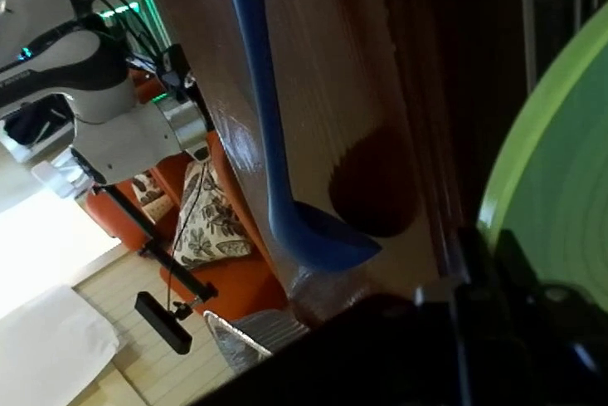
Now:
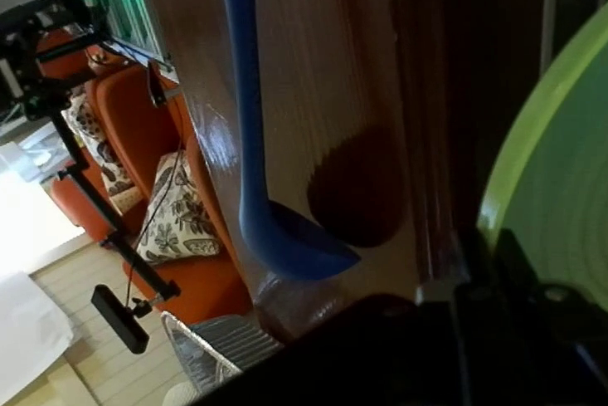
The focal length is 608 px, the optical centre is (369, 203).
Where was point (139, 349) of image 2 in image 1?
[184, 349]
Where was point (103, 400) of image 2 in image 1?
[152, 402]
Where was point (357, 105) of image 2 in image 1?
[366, 109]
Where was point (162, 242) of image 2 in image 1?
[196, 246]
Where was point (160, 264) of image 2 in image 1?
[196, 268]
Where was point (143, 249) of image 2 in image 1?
[178, 255]
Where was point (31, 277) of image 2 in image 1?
[75, 290]
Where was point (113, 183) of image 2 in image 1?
[144, 193]
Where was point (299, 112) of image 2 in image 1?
[314, 119]
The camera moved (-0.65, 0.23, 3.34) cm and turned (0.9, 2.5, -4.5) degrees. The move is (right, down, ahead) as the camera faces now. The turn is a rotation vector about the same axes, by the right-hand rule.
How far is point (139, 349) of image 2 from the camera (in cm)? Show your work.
Same point in image 1: (184, 349)
Lens distortion: small
Corrected for the turn = (184, 349) rotated by (-0.9, -2.5, 4.5) degrees = (142, 345)
Disparity in y = 345 - 349 = -4 px, too small to triangulate
Estimated depth ~ 111.4 cm
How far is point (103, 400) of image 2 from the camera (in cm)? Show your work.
Same point in image 1: (152, 402)
Lens distortion: small
Corrected for the turn = (152, 402) rotated by (-0.9, -2.5, 4.5) degrees = (105, 397)
Disparity in y = 397 - 400 = -3 px, too small to triangulate
Estimated depth ~ 185.1 cm
